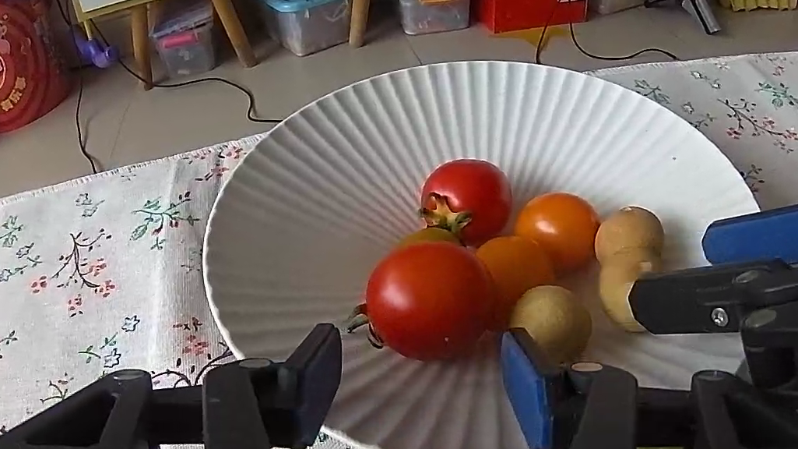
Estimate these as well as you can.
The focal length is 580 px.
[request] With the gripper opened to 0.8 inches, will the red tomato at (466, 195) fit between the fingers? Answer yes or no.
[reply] No
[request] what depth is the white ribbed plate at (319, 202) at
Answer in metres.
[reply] Approximately 0.235 metres
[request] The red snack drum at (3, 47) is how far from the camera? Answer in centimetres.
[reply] Approximately 90.0 centimetres
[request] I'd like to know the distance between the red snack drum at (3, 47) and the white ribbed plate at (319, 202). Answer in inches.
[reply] Approximately 42.4 inches
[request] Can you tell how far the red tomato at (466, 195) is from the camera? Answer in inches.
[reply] Approximately 8.8 inches
